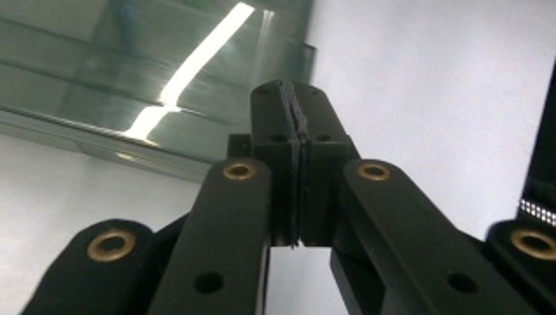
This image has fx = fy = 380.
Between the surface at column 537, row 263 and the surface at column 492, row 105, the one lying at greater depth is the surface at column 492, row 105.
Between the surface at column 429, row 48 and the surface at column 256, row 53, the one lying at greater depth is the surface at column 429, row 48.
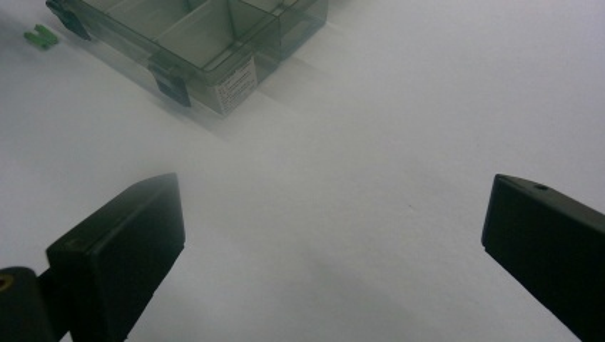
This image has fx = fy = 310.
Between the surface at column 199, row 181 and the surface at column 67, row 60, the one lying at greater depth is the surface at column 67, row 60.
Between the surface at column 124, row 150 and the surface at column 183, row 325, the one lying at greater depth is the surface at column 124, row 150.
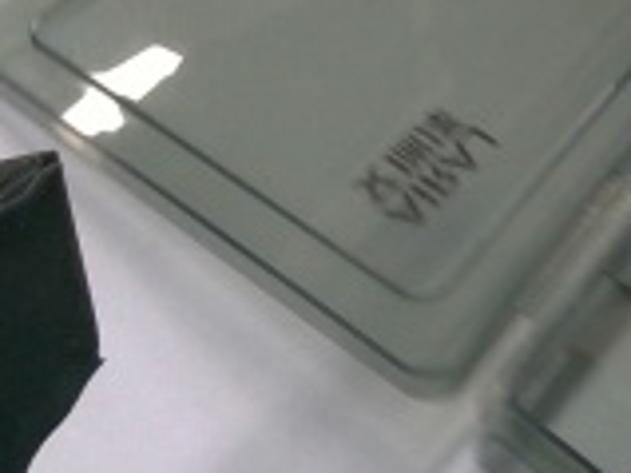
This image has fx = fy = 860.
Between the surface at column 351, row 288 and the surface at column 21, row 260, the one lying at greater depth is the surface at column 351, row 288.
